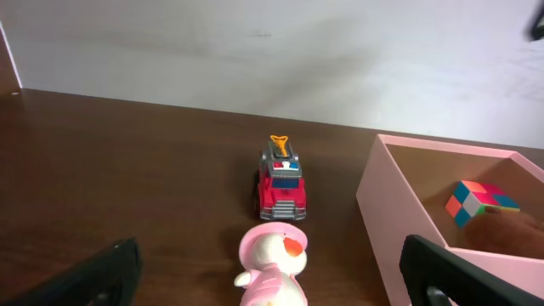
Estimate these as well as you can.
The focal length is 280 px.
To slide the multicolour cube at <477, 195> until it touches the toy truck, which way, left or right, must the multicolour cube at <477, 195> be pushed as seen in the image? left
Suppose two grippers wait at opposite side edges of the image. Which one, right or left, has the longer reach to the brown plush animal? left
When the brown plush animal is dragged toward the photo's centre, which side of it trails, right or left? right
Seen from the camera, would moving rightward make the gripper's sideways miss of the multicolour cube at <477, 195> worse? no
